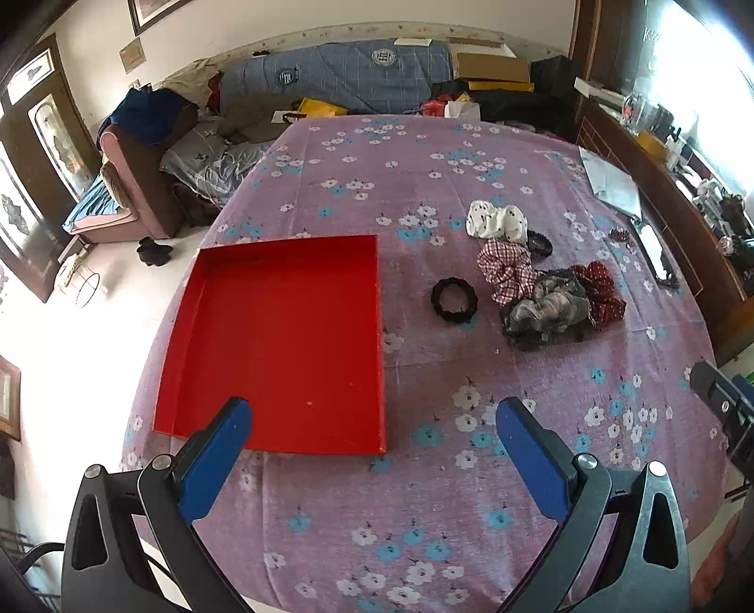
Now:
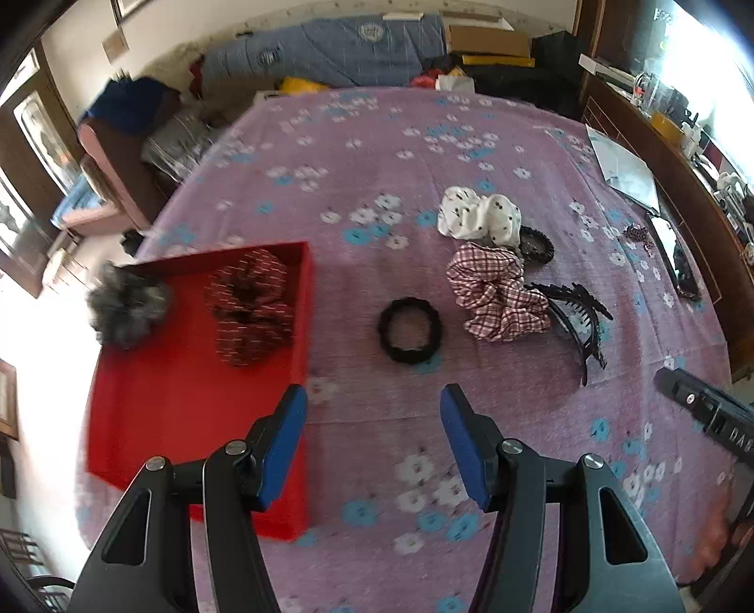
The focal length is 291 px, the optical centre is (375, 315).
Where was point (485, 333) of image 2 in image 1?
[507, 301]
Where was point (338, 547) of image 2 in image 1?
[411, 467]
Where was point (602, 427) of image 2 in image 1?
[600, 373]
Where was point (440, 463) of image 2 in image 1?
[485, 392]
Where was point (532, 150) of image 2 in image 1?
[534, 171]
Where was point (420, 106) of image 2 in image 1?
[440, 133]
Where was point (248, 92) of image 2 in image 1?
[266, 110]
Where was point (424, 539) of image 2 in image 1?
[478, 455]
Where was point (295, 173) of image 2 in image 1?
[346, 185]
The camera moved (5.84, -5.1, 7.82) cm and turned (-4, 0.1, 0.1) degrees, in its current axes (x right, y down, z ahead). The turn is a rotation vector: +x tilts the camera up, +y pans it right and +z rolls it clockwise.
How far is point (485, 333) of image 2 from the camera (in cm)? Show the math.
Same point in image 1: (507, 301)
Lens distortion: too large to triangulate
Depth ≈ 21.7 cm
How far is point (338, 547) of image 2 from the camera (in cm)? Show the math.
Same point in image 1: (411, 467)
Lens distortion: too large to triangulate
Depth ≈ 16.1 cm
